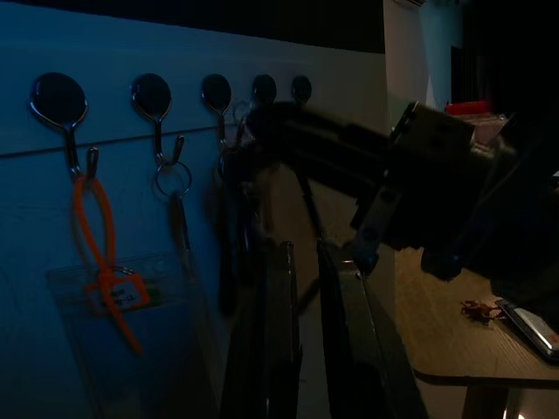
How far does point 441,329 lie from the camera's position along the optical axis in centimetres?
42.4

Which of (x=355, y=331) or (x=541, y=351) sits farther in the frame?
(x=541, y=351)

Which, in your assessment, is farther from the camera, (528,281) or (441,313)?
(441,313)

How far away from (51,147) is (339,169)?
125 mm

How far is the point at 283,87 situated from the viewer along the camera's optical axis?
253 mm

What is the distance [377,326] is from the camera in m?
0.074

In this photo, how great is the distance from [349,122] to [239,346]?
128 millimetres

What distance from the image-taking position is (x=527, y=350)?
0.379 metres

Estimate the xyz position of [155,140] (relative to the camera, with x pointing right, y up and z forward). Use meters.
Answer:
(-0.062, 0.036, 0.176)

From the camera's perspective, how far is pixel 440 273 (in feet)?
0.526

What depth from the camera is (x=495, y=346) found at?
0.390 metres

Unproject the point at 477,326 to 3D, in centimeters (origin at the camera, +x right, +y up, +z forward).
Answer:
(24.4, -14.3, 42.3)

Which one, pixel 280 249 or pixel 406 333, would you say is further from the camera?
pixel 406 333

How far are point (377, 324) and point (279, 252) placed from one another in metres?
0.035

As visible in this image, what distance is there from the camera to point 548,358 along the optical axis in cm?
36.1

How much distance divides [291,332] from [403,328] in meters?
0.411

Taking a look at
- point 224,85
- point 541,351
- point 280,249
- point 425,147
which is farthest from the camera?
point 541,351

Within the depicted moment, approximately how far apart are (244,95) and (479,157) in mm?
142

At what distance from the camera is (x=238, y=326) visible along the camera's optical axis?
77mm

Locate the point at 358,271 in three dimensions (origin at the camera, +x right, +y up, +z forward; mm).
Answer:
(20, -15, 88)

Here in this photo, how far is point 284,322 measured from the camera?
74 millimetres

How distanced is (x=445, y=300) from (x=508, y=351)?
10.0 centimetres

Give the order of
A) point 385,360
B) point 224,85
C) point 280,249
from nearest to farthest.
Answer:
point 385,360 → point 280,249 → point 224,85
